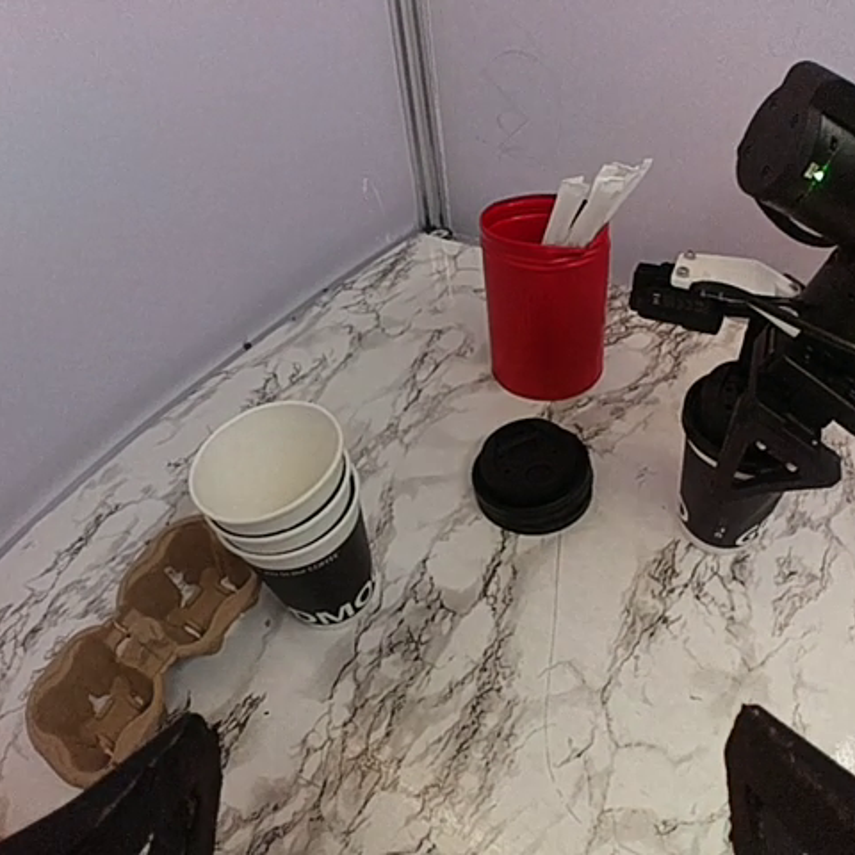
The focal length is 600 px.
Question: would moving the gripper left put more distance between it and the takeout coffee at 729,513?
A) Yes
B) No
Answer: A) Yes

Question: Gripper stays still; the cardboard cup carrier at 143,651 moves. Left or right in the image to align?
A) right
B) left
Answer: A) right

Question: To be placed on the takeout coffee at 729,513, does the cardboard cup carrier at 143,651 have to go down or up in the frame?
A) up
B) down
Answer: A) up

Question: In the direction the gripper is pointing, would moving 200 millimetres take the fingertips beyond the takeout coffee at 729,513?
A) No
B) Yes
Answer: A) No

